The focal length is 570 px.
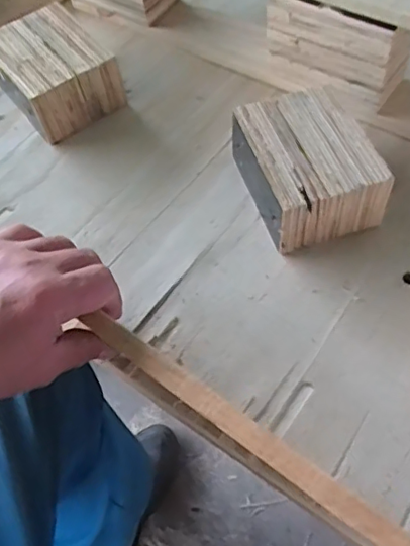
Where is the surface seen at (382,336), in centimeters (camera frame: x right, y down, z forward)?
(13.2, 4.7, 43.4)

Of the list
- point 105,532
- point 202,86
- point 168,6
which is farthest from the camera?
point 105,532

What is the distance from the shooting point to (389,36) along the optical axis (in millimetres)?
470

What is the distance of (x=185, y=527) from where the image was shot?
978 mm

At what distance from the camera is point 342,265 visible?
46.7 cm

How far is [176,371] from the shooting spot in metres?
0.361

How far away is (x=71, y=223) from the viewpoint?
0.512 meters

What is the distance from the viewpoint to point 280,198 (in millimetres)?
434

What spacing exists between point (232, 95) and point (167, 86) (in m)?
0.077

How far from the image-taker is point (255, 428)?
339 millimetres

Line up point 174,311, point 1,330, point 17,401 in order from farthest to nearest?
1. point 17,401
2. point 174,311
3. point 1,330

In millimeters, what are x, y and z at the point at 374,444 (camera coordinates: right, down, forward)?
(113, 114, 392)

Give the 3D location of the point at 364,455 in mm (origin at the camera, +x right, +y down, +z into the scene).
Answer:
(105, 120, 389)

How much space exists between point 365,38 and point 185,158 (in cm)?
19.3

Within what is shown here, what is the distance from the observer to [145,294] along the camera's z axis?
46.6cm

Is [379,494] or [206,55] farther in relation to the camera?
[206,55]

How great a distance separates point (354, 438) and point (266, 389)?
6.7 cm

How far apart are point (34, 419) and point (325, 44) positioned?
434mm

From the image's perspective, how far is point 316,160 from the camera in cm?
45.1

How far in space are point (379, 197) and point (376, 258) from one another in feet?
0.174

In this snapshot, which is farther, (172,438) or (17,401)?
(172,438)

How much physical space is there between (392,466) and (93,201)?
1.081ft
